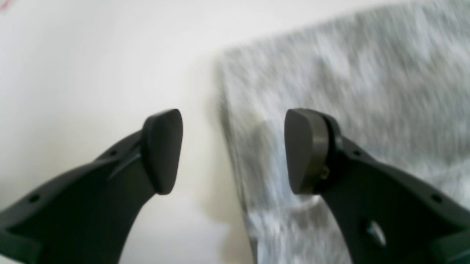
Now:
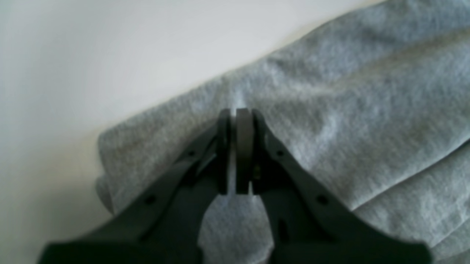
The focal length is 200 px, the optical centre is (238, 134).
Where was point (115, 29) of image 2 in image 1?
out of view
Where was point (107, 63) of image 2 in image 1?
out of view
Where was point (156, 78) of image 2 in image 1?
out of view
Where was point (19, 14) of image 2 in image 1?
out of view
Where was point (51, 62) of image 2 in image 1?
out of view
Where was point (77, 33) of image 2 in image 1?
out of view
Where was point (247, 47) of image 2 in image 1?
out of view
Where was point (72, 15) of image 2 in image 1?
out of view
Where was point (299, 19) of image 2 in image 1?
out of view
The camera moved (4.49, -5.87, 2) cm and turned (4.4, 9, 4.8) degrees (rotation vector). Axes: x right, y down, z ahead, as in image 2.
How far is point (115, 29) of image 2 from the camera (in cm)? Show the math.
Match in image 1: out of view, so can't triangulate
Estimated depth ≈ 14.3 cm
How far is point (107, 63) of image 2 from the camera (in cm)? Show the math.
Match in image 1: out of view, so can't triangulate
Estimated depth ≈ 14.4 cm
